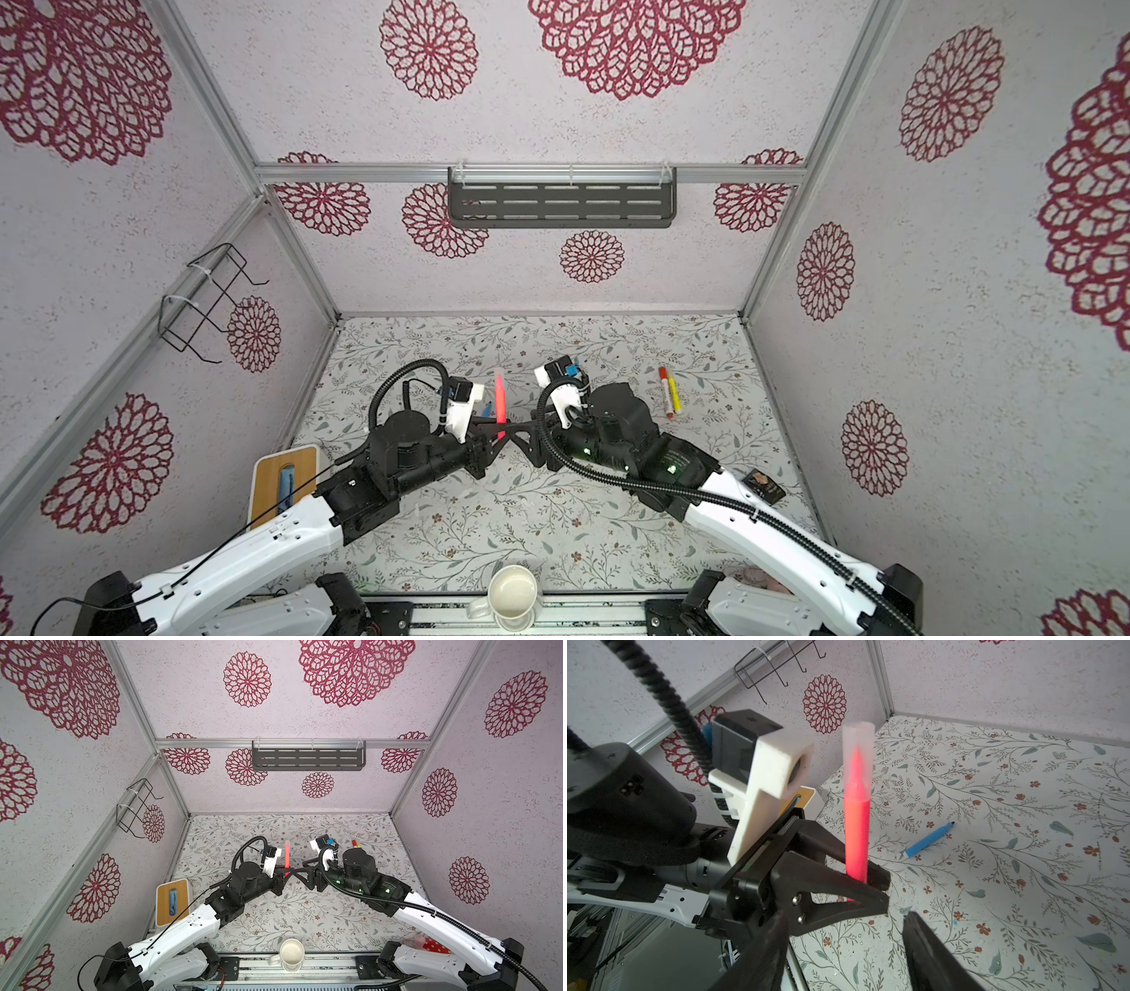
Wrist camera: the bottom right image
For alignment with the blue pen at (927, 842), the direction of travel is right.
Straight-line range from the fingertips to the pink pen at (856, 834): 0.044 m.
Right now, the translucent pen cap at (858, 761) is 0.073 m from the gripper tips.
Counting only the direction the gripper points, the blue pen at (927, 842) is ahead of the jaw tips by 0.273 m.
